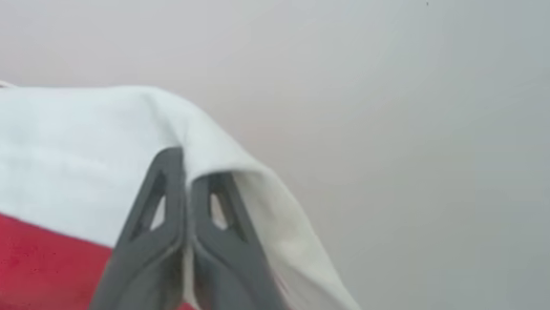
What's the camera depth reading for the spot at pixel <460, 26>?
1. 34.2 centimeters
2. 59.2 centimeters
1.
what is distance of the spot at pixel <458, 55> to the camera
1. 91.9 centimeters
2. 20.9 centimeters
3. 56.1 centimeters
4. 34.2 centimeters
4.
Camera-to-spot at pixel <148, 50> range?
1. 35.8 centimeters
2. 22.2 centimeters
1.
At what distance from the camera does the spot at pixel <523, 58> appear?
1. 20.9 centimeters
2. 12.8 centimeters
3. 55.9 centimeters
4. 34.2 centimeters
4.
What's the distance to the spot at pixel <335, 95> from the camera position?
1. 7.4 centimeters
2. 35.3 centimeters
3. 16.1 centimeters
2.
